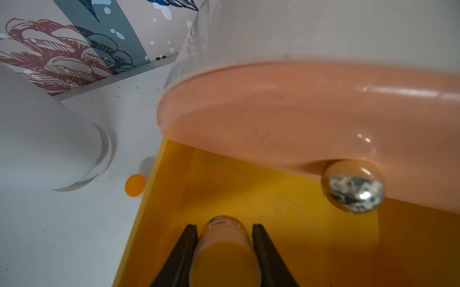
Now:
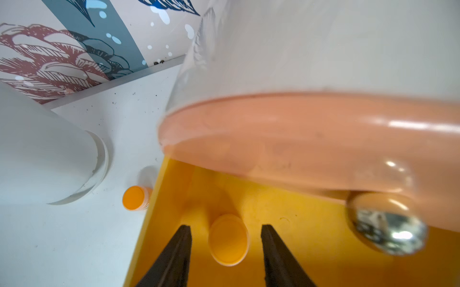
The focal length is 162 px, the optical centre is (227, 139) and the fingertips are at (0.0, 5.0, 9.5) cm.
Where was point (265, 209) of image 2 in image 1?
[259, 194]
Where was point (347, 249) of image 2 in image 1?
[337, 231]
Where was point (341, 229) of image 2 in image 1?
[332, 212]
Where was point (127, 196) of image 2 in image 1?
[129, 183]
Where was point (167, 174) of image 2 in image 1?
[165, 157]
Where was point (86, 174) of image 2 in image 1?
[90, 162]
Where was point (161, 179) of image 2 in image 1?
[158, 163]
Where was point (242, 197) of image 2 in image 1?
[238, 182]
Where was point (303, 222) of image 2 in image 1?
[295, 206]
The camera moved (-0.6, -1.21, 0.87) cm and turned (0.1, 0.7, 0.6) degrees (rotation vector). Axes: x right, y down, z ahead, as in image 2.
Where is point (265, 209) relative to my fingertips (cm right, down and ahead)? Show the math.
Same point in image 1: (259, 194)
Lens distortion: small
Corrected for the turn = (259, 194) rotated by (-0.1, -0.7, -0.6) degrees = (258, 194)
Disparity in y = 194 - 209 = -15 px
Pixels from centre = 194 - 139 = 55 px
Depth = (focal length * move down - pixels from centre * move ahead) / disparity = (162 * (-1.21) - 55 * 0.87) / (-15) = (-196.02 - 47.85) / (-15) = -243.87 / (-15) = 16.3 cm
Right of the camera ≈ 3.9 cm
Down from the camera ≈ 6.6 cm
Offset = (right, down, depth) - fingertips = (3.9, 6.6, 16.3) - (0.0, 5.0, 9.5) = (3.9, 1.6, 6.8) cm
Would the fingertips close on that exact spot? no
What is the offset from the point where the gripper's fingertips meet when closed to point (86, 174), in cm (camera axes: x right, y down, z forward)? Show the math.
Same point in image 1: (90, 162)
Lens distortion: small, but non-square pixels can throw off triangulation
Depth by eye ≈ 24.0 cm
Right of the camera ≈ -20.9 cm
Down from the camera ≈ 4.8 cm
Offset = (right, down, depth) - fingertips = (-20.9, 4.8, 24.0) - (0.0, 5.0, 9.5) = (-20.9, -0.2, 14.5) cm
Would the fingertips close on that exact spot? no
